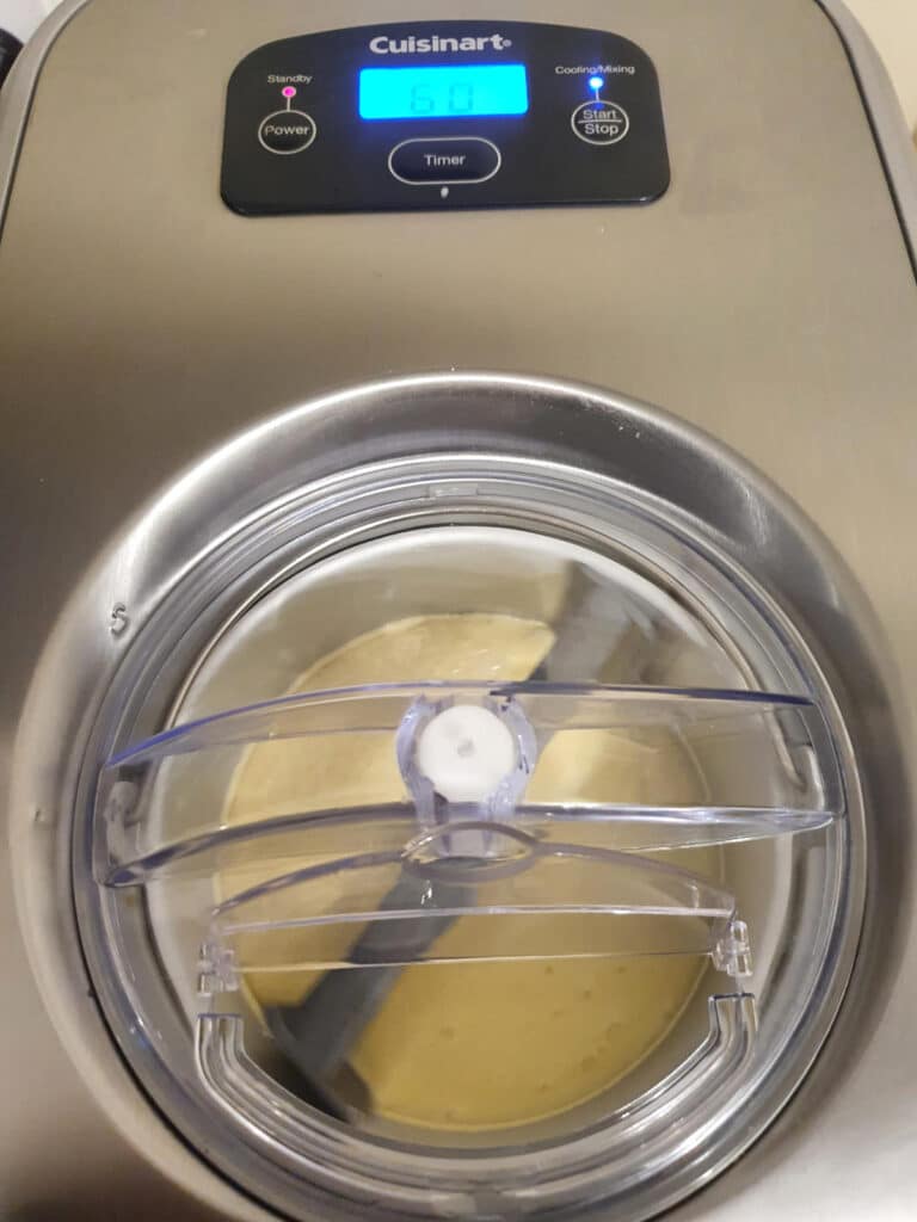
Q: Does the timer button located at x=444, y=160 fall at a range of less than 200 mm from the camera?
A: No
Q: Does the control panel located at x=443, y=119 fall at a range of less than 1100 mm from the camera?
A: Yes
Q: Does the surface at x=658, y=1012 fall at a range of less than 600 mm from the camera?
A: Yes
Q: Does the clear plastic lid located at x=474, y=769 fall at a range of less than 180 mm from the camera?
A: No
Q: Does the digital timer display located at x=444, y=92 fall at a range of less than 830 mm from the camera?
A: Yes
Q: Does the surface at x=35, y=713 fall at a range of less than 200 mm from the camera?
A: No
